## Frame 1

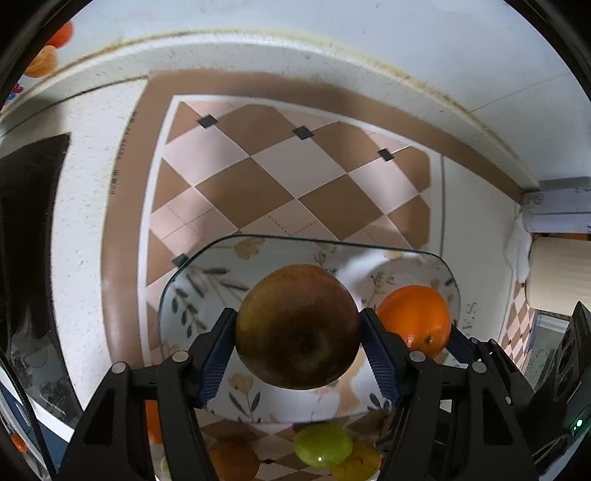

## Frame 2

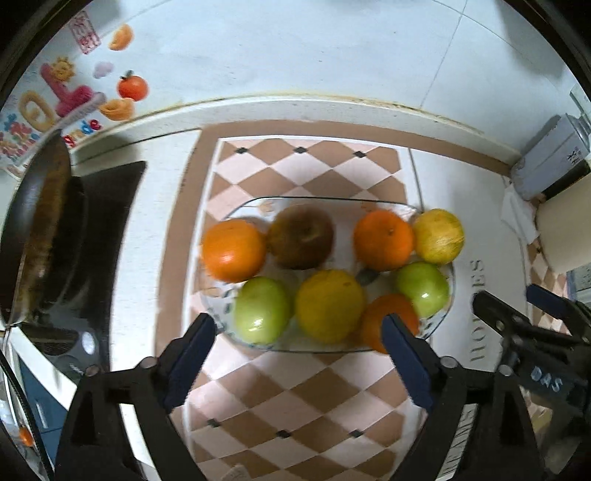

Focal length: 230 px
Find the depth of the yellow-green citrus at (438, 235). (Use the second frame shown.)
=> 18.2 cm
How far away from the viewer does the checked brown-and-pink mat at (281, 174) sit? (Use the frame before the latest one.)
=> 17.4 cm
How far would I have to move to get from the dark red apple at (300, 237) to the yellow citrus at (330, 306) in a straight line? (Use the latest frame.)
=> 6.2 cm
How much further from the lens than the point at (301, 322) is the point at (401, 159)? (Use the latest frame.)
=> 10.1 cm
